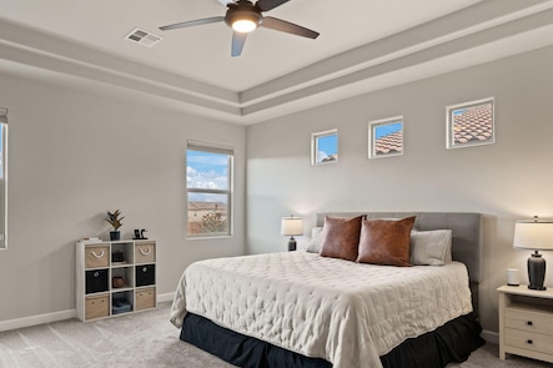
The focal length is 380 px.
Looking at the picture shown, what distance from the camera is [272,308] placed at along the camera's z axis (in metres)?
2.62

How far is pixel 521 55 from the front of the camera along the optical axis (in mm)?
3563

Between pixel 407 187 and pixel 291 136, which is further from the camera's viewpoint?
pixel 291 136

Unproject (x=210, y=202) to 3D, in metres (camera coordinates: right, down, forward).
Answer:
(-1.02, 0.30, 5.80)

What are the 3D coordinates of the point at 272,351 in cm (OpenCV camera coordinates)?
(-3, 121, 264)

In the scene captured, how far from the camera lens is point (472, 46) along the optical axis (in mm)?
3471

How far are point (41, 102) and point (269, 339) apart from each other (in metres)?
3.58

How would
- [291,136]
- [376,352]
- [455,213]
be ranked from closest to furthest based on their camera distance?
[376,352], [455,213], [291,136]

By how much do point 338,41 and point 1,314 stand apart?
444 centimetres

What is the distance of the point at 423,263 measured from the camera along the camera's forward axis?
348 cm

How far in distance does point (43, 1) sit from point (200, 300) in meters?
2.78

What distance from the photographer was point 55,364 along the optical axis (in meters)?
2.88

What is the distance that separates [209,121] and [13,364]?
390 cm

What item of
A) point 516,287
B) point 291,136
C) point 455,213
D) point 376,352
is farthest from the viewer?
point 291,136

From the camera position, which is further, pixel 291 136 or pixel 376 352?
pixel 291 136

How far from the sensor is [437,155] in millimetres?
4057

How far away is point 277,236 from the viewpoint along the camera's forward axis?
567 cm

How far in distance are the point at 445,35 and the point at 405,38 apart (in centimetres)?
39

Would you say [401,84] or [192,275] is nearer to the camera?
[192,275]

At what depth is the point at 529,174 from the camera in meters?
3.43

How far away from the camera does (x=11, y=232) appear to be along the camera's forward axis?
387cm

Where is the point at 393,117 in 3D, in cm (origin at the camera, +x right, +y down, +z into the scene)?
(135, -75, 445)

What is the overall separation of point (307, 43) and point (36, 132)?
305 centimetres
